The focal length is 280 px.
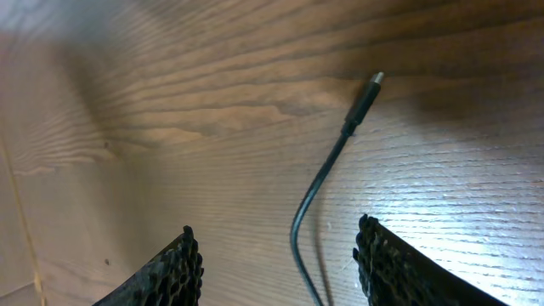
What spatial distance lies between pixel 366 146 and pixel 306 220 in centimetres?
6.6

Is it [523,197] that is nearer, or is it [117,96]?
[523,197]

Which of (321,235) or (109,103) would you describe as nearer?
(321,235)

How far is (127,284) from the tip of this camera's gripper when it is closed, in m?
0.045

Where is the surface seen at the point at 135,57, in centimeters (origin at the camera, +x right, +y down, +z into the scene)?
(-13.2, -9.3, 27.1)

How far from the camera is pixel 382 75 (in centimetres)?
14.4

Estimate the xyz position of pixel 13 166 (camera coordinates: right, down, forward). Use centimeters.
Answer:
(-57.8, 3.3, 61.6)

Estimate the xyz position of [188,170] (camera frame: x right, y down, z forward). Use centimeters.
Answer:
(-7.4, 1.7, 25.3)

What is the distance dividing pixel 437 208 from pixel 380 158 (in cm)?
3.8

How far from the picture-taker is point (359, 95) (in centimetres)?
15.3

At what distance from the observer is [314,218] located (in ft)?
0.604

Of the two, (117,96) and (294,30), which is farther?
(117,96)

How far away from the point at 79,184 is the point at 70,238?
0.140m

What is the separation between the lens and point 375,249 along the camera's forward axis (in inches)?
3.14

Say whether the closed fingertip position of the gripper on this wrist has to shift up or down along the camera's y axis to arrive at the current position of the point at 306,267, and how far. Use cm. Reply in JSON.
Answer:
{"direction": "down", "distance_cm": 4.7}

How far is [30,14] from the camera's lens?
1.341ft

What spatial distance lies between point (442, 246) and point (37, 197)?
0.692m

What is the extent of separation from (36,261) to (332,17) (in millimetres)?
833

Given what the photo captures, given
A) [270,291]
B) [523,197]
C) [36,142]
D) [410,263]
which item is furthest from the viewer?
[36,142]

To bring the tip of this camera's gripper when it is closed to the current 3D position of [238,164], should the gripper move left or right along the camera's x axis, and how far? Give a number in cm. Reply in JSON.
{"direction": "left", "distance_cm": 2.4}

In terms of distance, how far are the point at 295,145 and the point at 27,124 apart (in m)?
0.568

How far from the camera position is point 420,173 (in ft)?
0.467

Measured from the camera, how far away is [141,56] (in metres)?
0.265

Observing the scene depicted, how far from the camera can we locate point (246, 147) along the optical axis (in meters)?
0.207

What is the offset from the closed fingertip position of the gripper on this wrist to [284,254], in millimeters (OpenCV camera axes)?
(11, 42, 109)

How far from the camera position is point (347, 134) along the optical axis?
0.516ft

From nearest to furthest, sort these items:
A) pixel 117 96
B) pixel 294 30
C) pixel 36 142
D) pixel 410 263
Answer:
pixel 410 263 → pixel 294 30 → pixel 117 96 → pixel 36 142
